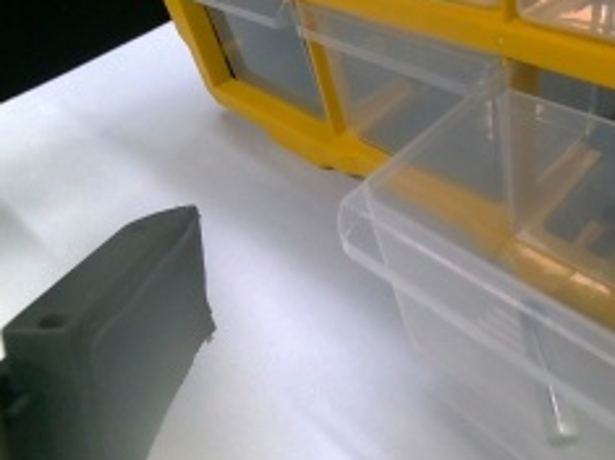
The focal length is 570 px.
State how much farther from the camera the spot at pixel [111, 3] is than the spot at pixel [558, 226].
Answer:
57.2 centimetres
Can you tell how far the spot at pixel [252, 445] is from the camera?
Answer:
23.0 centimetres
What depth does the camera see the spot at pixel [532, 61] at?
Answer:
17.4 centimetres
Give me the range from the camera to the spot at pixel [461, 32].
Answer:
19.2 centimetres
Looking at this photo, is the spot at pixel [194, 19] or the spot at pixel [608, 103] farther from where the picture was taken?
Answer:
the spot at pixel [194, 19]
how far away is the spot at pixel [111, 3] from the spot at pixel [608, 103]
Answer:
75.0 centimetres
